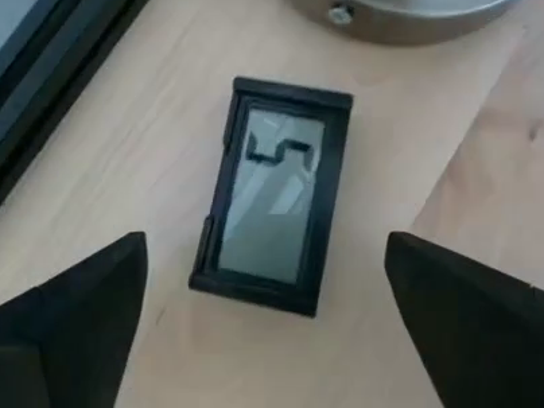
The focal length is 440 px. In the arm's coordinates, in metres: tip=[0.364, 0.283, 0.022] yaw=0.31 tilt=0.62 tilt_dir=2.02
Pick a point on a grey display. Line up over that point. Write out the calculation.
Grey display: at (271, 197)
Where the gripper would land: (265, 250)
Error right in the image ≈ 0.002 m
Error up in the image ≈ 0.015 m
Image right, in the arm's axes = (cos(yaw), sin(yaw)) = (cos(0.31), sin(0.31)) = (0.952, 0.305)
Image up, in the arm's axes = (-sin(yaw), cos(yaw)) = (-0.305, 0.952)
Move = error right × image right + error up × image up = 0.002 × (0.952, 0.305) + 0.015 × (-0.305, 0.952) = (-0.003, 0.015) m
New position = tip + move = (0.364, 0.283) + (-0.003, 0.015) = (0.361, 0.298) m
Length of the move = √((-0.003)² + 0.015²) = 0.015 m
Lined up before moving (within 0.02 m)? 0.015 < 0.02, so yes
